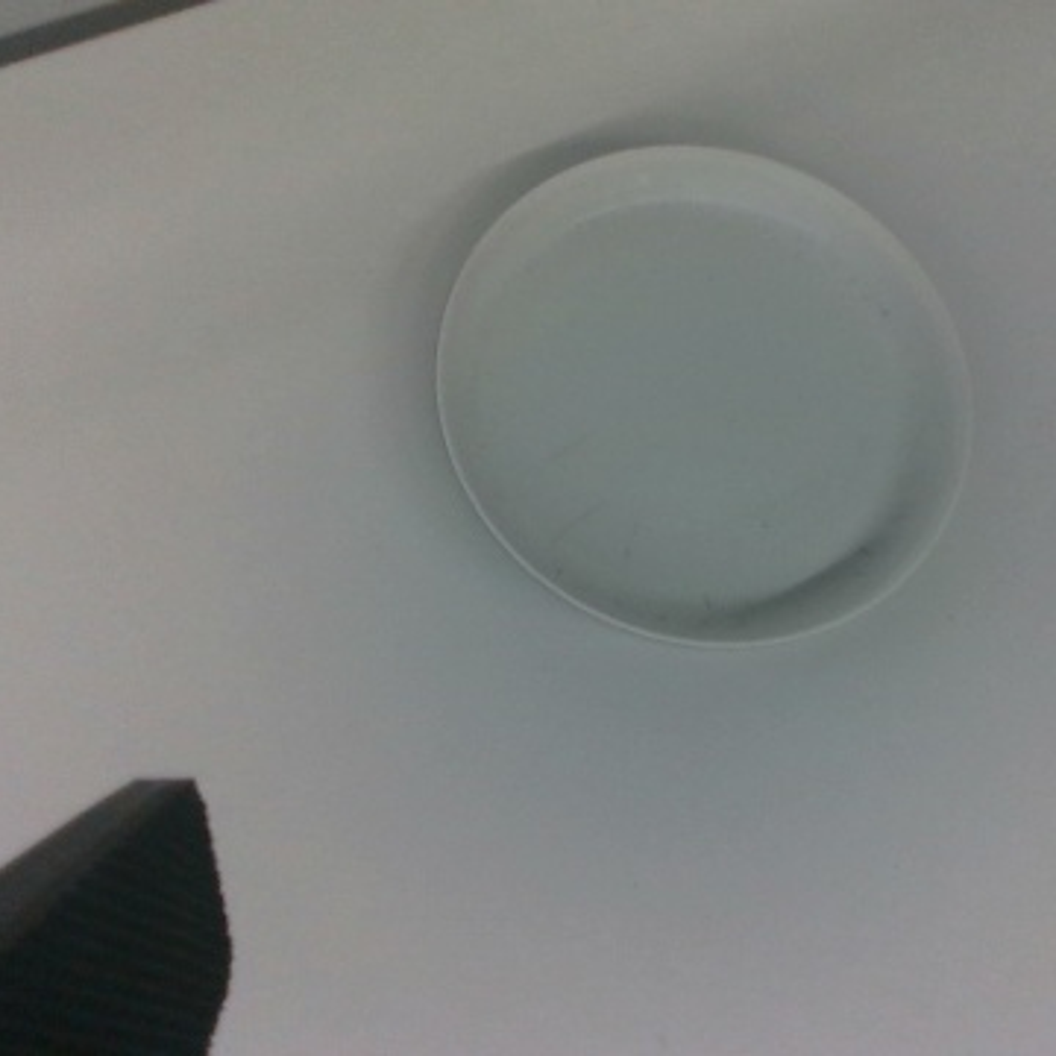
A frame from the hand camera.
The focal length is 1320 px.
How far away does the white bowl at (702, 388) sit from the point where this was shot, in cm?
Roughly 47.9 centimeters from the viewpoint.
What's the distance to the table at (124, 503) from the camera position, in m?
Roughly 0.424 meters.
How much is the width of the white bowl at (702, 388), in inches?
Somewhere near 7.4 inches.
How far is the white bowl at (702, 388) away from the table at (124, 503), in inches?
Best guess: 7.7 inches.
